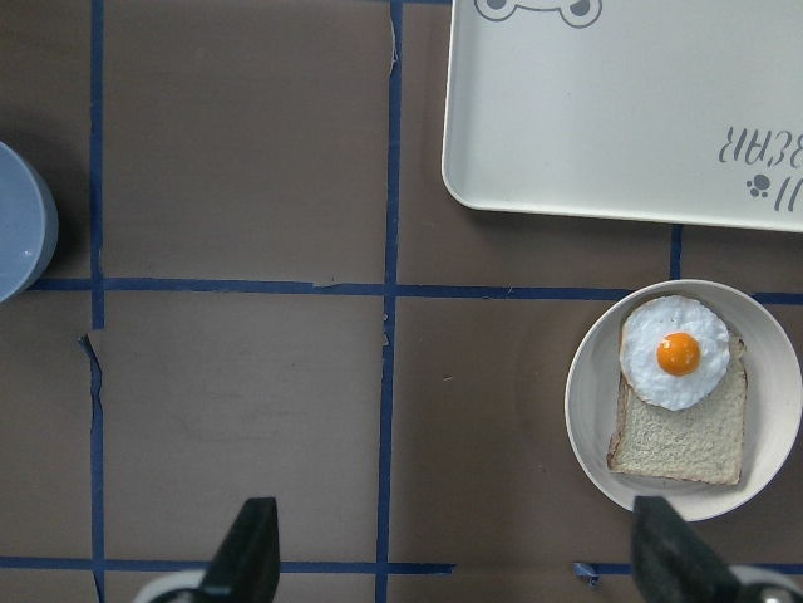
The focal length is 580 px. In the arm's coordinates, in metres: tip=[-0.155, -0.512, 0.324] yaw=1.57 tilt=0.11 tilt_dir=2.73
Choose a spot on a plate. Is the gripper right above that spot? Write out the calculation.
Plate: at (771, 358)
Spot straight below the gripper: (407, 366)
Error right in the image ≈ 0.297 m
Error up in the image ≈ 0.001 m
Image right, in the arm's axes = (cos(yaw), sin(yaw)) = (cos(1.57), sin(1.57)) = (0.001, 1.000)
Image up, in the arm's axes = (-sin(yaw), cos(yaw)) = (-1.000, 0.001)
Move = error right × image right + error up × image up = 0.297 × (0.001, 1.000) + 0.001 × (-1.000, 0.001) = (-0.001, 0.297) m
New position = tip + move = (-0.155, -0.512) + (-0.001, 0.297) = (-0.156, -0.215) m
Distance to move = √((-0.001)² + 0.297²) = 0.297 m
Lined up (within 0.02 m)? 0.297 ≥ 0.02, so no
